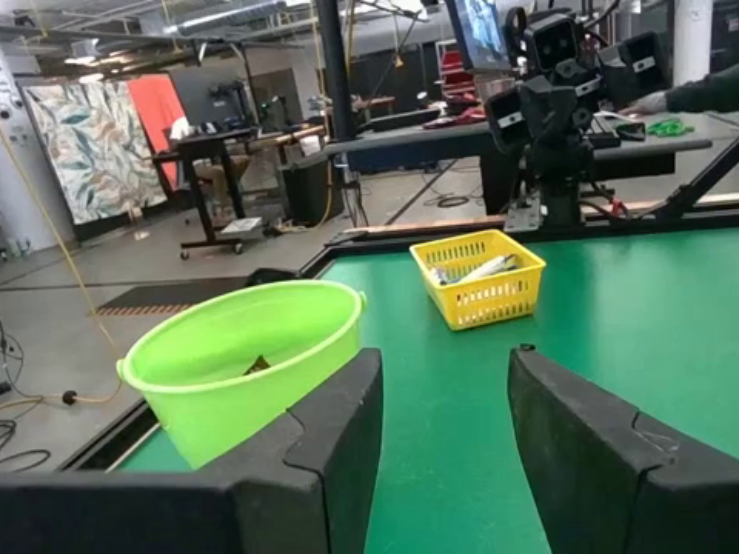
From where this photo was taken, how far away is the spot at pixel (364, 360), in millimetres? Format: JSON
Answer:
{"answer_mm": 99}
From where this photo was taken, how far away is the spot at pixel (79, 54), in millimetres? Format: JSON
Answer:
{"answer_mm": 5817}
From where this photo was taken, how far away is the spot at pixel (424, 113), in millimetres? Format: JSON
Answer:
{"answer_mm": 1312}
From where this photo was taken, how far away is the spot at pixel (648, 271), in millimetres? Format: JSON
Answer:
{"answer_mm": 544}
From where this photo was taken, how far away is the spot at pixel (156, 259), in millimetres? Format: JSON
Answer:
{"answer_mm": 4746}
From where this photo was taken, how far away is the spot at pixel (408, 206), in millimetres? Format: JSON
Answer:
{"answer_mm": 4151}
